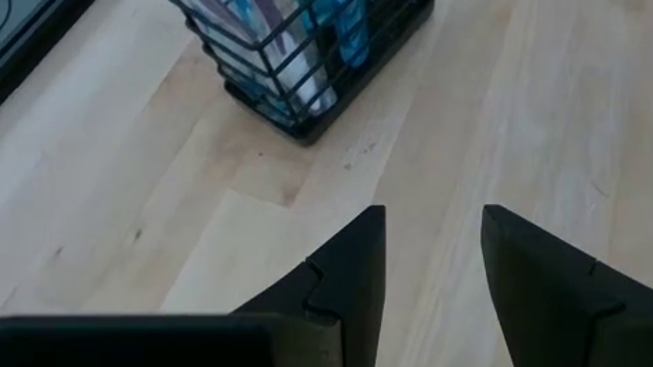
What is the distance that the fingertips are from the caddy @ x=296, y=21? 16.4 centimetres
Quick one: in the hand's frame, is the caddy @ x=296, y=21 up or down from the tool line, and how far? up by 3.5 centimetres
